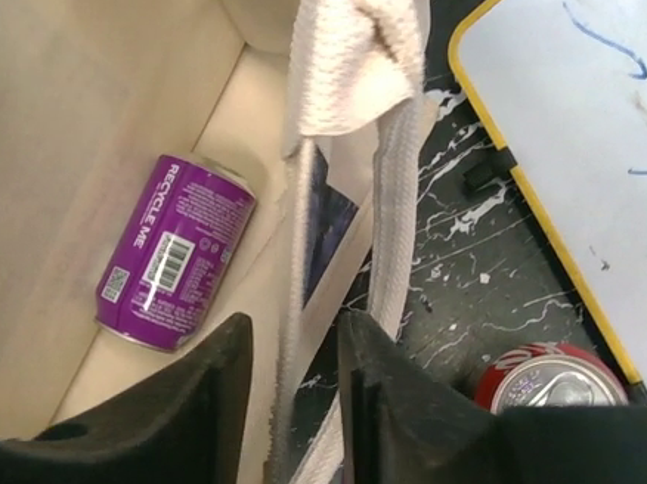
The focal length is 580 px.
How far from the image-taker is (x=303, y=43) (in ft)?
0.390

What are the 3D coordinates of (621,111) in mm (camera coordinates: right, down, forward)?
(156, -68, 304)

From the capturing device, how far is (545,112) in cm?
32.8

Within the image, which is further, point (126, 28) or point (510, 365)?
point (126, 28)

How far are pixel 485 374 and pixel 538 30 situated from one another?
198mm

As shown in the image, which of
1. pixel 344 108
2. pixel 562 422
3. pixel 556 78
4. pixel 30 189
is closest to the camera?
pixel 562 422

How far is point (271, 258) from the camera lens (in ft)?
1.233

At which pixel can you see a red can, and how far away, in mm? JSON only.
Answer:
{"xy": [548, 379], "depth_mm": 234}

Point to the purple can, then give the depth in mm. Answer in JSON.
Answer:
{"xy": [175, 253], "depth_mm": 331}

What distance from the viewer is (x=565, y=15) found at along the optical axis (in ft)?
1.043

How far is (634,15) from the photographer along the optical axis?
0.297m

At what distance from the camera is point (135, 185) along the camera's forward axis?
0.360m

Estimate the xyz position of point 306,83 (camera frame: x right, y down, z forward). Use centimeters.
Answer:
(-0.3, -3.2, 11.7)

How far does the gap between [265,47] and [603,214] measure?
0.766 feet

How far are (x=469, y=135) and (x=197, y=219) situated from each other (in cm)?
18.2

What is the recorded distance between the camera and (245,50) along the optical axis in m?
0.409

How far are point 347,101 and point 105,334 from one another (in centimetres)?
32.0

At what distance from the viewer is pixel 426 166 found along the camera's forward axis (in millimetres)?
381

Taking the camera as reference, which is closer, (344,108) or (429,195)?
(344,108)
